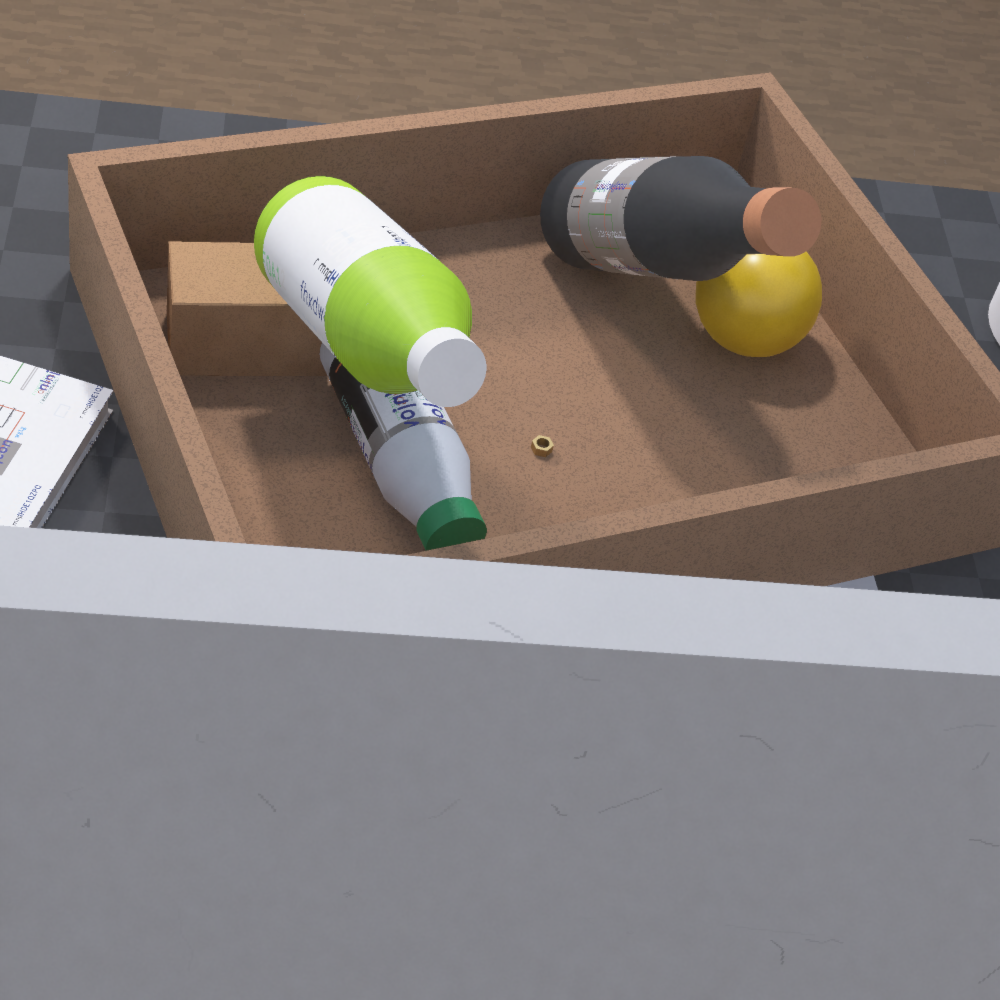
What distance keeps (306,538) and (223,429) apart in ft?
0.260

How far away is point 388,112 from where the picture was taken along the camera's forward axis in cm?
217.3

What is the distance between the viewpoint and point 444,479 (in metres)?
0.888

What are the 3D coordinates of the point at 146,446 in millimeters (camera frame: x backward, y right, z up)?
(-900, -165, 25)

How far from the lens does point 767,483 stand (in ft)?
2.853

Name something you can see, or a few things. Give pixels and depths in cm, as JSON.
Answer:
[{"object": "box", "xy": [232, 316], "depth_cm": 93.7}, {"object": "nut", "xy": [543, 442], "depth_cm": 96.5}]

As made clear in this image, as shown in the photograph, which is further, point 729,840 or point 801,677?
point 729,840

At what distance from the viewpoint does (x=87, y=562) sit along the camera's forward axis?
36.7cm

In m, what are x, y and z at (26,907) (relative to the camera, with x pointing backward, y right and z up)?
(-0.435, -0.107, -0.092)

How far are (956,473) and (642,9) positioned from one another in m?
1.606

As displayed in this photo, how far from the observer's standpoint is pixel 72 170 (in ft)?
3.111

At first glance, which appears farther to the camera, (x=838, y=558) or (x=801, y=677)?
(x=838, y=558)

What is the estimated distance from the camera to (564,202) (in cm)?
101.8

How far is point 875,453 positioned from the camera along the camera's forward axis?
999 mm

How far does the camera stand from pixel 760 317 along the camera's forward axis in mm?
991

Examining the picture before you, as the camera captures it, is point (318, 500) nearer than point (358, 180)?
Yes

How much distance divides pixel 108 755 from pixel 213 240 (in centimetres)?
65.2

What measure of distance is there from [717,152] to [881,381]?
0.178m
